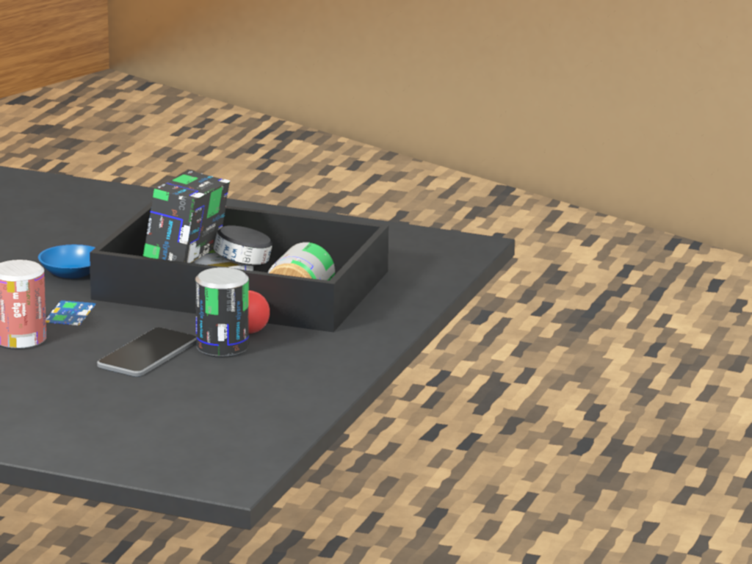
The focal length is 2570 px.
Q1. Give me the range from the camera to the card located at x=70, y=313. No need to be exact. Use a full sentence.
A1. Along the camera's viewing axis, the card located at x=70, y=313 is 12 feet out.

Q2. The box located at x=186, y=217 — depth? No need to be exact. Use a full sentence.
A2. The distance from the camera to the box located at x=186, y=217 comes out to 12 feet.

Q3. So is the can located at x=222, y=312 further from the camera than 20 feet, would you say?
A3. no

Q4. What distance separates pixel x=37, y=14 from the camera? No need to be exact. Use a full sentence.
A4. The distance from the camera to pixel x=37, y=14 comes out to 23 feet.

Q5. I want to know how far pixel x=727, y=158 is from the camera. No need to be exact. Use a full sentence.
A5. The distance between the lens and pixel x=727, y=158 is 20 feet.

Q6. distance camera pixel x=200, y=514
No need to be exact. Use a full sentence.
A6. The photo places pixel x=200, y=514 at a depth of 11 feet.

Q7. How far from the camera would you say pixel x=590, y=427 is? No need to be exact. Use a full sentence.
A7. Measured from the camera, pixel x=590, y=427 is 17 feet away.

Q8. Are the camera and pixel x=241, y=268 more than 20 feet apart?
A8. no

